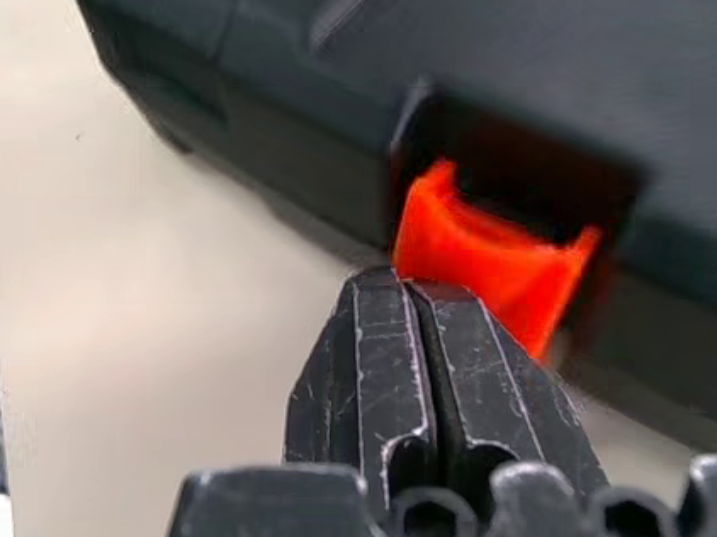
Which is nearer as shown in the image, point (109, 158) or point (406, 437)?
point (406, 437)

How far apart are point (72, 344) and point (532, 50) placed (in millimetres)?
125

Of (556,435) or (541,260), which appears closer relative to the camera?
(556,435)

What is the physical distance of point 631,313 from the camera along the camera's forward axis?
10.1 cm

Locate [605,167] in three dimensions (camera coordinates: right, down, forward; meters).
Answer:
(0.035, -0.015, 0.096)

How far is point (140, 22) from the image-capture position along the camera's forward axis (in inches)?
5.43

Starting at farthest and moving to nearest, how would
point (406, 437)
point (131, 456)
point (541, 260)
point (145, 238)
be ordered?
point (145, 238), point (131, 456), point (541, 260), point (406, 437)

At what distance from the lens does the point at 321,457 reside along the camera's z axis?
0.202 ft

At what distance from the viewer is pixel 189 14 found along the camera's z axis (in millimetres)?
130

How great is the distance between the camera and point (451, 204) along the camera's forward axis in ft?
0.36

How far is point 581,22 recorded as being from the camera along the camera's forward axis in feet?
0.37

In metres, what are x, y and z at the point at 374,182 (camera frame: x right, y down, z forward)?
(0.003, -0.015, 0.117)

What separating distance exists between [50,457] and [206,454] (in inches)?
1.43

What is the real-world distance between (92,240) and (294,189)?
6.9 cm

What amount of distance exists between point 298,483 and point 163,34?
4.31 inches

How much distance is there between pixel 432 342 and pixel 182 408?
0.09m

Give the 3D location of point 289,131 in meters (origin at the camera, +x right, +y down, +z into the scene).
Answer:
(-0.012, -0.025, 0.124)

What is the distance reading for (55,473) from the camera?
0.15 meters

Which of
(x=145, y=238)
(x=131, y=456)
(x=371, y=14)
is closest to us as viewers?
(x=371, y=14)

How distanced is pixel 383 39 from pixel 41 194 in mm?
120

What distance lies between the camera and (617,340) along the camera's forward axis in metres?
0.11

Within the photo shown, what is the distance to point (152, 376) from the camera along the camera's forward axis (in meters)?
0.16

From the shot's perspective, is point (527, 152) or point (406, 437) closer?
point (406, 437)
